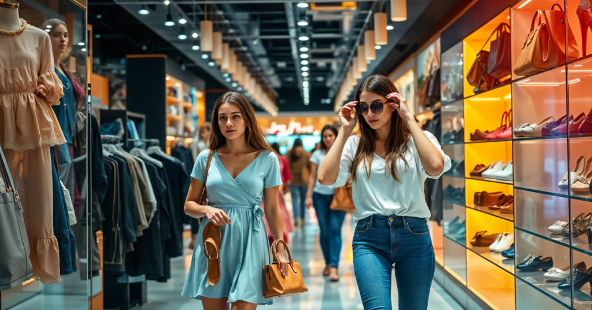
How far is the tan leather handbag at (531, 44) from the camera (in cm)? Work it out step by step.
Opposite edges: (541, 10), (516, 75)
Physical size parallel to the image plane ≈ 40.2 cm
Apparent size = √((541 − 516)² + (75 − 10)²) = 70 px
Focal length ≈ 480 px
Distance from the camera = focal length × physical size / apparent size = 480 × 40.2 / 70 = 275.7 cm
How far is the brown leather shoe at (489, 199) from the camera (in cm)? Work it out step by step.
Opposite edges: (474, 192), (502, 194)
Physical size parallel to the image plane ≈ 22.9 cm
Apparent size = √((502 − 474)² + (194 − 192)²) = 28 px
Distance from the camera = focal length × physical size / apparent size = 480 × 22.9 / 28 = 392.6 cm
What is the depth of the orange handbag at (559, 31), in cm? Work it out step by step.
Opposite edges: (546, 10), (564, 62)
Physical size parallel to the image plane ≈ 31.1 cm
Apparent size = √((564 − 546)² + (62 − 10)²) = 55 px
Distance from the camera = focal length × physical size / apparent size = 480 × 31.1 / 55 = 271.4 cm
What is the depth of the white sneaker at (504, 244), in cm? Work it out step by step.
Opposite edges: (513, 233), (497, 252)
Physical size parallel to the image plane ≈ 19.0 cm
Apparent size = √((513 − 497)² + (252 − 233)²) = 25 px
Distance from the camera = focal length × physical size / apparent size = 480 × 19.0 / 25 = 364.8 cm
